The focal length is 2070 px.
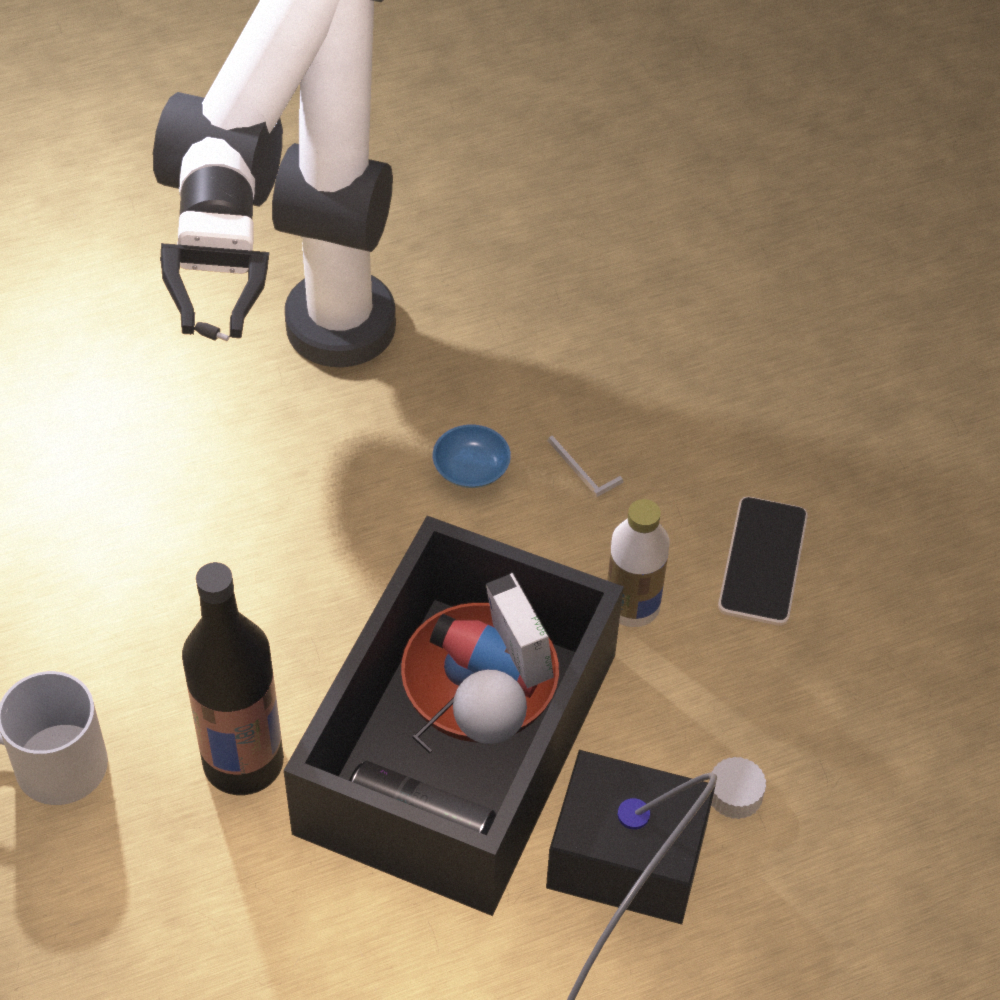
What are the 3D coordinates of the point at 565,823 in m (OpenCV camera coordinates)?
(0.057, 0.283, 1.813)

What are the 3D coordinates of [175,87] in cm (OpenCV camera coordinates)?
(-38.9, -49.4, 248.0)

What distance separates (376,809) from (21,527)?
21.42 inches

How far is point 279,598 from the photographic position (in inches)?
80.50

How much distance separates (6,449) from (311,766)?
1.872 feet

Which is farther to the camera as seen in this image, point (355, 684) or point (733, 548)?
point (733, 548)

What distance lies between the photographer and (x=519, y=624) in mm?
1852

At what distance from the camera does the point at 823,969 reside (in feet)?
5.980

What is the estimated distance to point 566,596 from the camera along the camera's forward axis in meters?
1.943

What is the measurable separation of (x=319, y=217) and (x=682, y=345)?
438 millimetres

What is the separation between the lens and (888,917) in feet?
6.082

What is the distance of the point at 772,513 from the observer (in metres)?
2.109

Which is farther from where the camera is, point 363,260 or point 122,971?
point 363,260

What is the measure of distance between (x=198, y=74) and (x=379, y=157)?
10.30 inches

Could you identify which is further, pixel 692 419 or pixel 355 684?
pixel 692 419

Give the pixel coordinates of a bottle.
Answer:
(639, 563)

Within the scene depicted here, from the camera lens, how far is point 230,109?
1.946 metres

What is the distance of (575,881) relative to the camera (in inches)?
72.23
